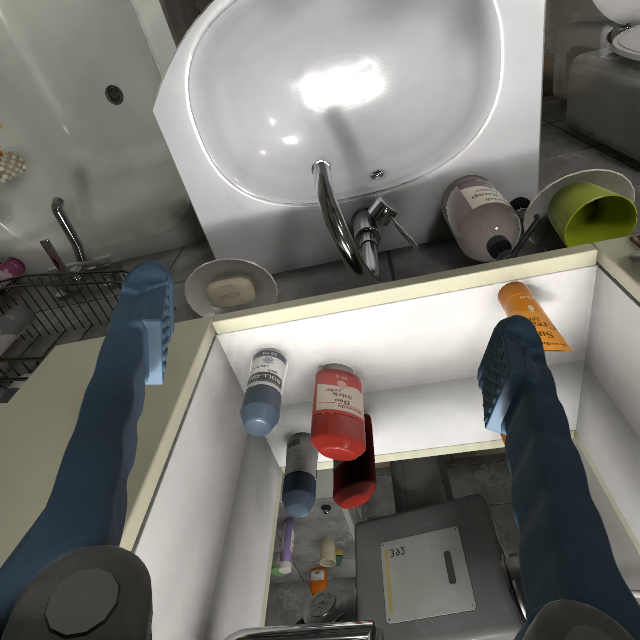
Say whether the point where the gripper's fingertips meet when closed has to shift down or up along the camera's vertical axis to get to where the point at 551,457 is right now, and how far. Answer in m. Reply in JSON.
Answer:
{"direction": "down", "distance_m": 0.033}

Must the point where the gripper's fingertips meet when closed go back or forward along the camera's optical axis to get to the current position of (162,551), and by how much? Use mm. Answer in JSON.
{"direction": "forward", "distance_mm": 141}

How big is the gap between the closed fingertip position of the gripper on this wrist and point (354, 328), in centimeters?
29.7

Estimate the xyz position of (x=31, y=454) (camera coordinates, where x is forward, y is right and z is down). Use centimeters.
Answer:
(36.9, -24.5, 11.4)

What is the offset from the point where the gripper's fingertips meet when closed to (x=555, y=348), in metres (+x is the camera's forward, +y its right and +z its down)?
(0.191, 0.194, 0.023)

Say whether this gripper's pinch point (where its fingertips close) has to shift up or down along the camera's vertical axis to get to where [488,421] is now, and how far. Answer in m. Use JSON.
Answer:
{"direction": "down", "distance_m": 0.034}

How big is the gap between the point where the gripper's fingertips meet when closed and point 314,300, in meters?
0.284

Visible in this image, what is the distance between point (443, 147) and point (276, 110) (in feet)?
1.005

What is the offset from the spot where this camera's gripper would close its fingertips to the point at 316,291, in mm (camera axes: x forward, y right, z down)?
(593, -11, -51)

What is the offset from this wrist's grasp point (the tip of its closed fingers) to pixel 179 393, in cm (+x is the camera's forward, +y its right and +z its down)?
(21.1, -13.0, 6.4)

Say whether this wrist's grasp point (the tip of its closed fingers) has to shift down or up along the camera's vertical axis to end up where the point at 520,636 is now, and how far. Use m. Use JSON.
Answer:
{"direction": "down", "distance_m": 0.055}

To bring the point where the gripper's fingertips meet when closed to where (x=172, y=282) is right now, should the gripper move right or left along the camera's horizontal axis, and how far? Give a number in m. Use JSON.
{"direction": "left", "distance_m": 0.060}

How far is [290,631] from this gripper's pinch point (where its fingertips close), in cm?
26.9

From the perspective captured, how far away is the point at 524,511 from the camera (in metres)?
0.110

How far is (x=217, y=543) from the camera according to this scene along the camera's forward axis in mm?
401

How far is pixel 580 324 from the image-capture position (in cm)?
45.9

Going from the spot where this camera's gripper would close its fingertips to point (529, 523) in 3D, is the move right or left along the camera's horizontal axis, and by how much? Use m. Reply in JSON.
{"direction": "right", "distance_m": 0.045}

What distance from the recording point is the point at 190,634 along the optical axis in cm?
33.4

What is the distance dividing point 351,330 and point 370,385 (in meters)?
0.085

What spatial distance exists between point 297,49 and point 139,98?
0.723 metres
